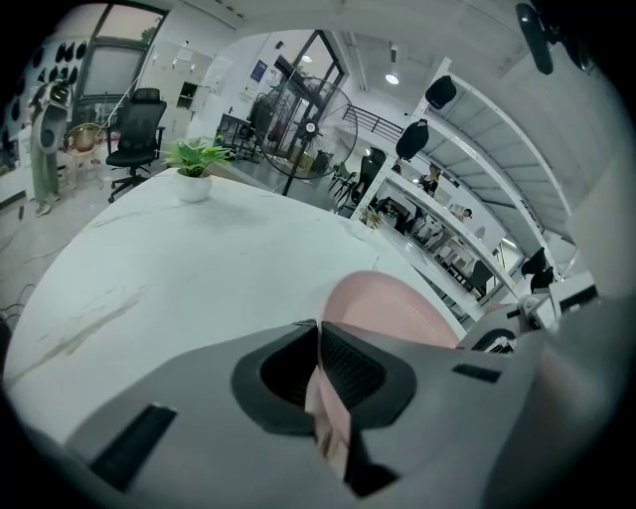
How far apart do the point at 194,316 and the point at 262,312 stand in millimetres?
58

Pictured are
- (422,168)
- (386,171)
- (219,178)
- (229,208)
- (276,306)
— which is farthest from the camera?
(422,168)

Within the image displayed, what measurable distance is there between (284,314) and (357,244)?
0.271 metres

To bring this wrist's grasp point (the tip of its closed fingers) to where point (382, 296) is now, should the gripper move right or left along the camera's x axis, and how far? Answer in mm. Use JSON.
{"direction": "right", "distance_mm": 85}

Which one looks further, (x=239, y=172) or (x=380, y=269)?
(x=239, y=172)

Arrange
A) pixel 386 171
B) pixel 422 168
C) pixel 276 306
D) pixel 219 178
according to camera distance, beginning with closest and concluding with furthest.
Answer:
1. pixel 276 306
2. pixel 219 178
3. pixel 386 171
4. pixel 422 168

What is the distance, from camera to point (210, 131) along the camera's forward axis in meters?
1.758

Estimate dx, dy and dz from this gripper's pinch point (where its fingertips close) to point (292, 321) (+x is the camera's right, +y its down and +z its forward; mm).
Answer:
(-31, 14, 24)

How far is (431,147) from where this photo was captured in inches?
34.16

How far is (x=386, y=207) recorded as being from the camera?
6.550ft

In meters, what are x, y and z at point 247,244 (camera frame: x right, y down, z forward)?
(-0.091, -0.009, 0.186)

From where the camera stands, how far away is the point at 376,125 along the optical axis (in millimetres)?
3571

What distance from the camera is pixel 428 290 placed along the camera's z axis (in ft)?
1.151

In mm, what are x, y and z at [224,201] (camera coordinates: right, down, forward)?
(-166, -89, 235)

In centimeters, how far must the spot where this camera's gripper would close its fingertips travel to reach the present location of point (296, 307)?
4.8

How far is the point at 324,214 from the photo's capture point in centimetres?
41.9

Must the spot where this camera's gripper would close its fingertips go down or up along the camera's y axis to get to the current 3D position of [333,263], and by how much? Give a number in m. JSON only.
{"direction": "up", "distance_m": 0.032}

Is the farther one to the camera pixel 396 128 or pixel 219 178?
pixel 396 128

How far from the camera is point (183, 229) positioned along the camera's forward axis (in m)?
0.147

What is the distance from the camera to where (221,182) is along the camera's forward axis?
0.286 meters

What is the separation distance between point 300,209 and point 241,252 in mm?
230

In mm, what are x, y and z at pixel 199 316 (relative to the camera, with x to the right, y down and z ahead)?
(-94, 52, 95)

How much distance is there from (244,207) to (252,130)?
3719 millimetres

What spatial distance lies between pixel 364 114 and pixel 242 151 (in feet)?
12.210

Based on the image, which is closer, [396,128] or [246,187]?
[246,187]

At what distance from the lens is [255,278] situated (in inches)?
5.96

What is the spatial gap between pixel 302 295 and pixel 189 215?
191 millimetres
